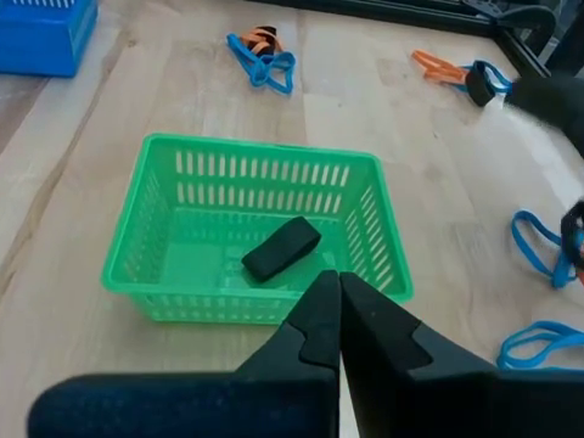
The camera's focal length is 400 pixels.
Measured from the camera, the spot at [141, 346] is 21.8cm away.
Measured from the camera, the spot at [62, 288] is 23.2cm away.
Measured from the camera, the spot at [475, 152] is 38.5cm away.
Measured from the camera, the spot at [225, 383] is 3.4cm away.
